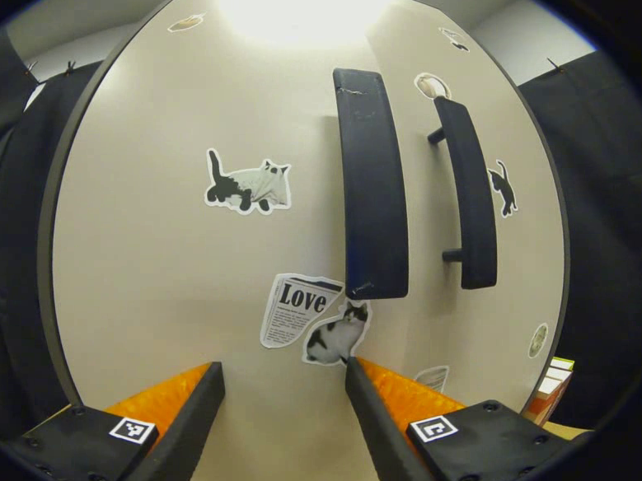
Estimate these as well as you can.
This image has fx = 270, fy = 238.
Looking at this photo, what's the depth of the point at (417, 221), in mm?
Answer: 176mm
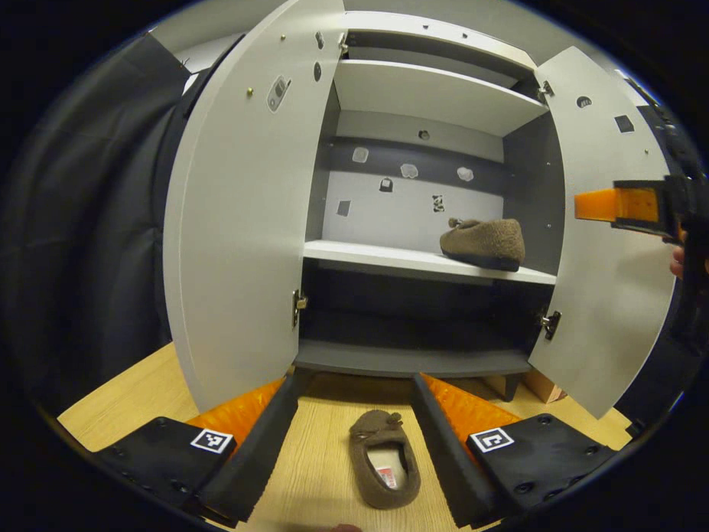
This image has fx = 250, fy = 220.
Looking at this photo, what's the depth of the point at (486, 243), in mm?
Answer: 320mm
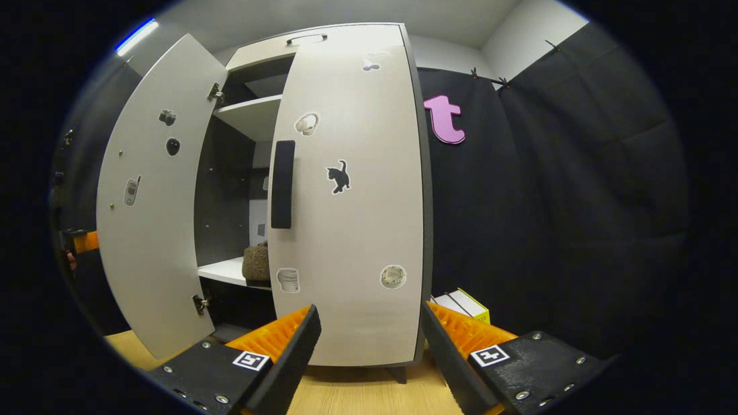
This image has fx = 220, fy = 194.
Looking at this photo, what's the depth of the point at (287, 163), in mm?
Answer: 273mm
